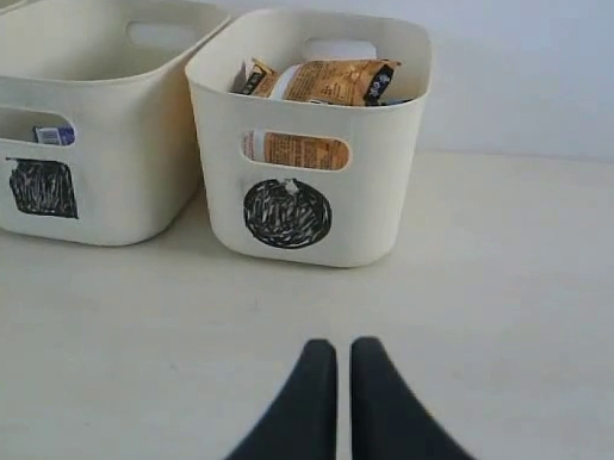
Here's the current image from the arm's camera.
1. 20 cm of clearance, enough for the circle bin at pixel [340, 222]?
yes
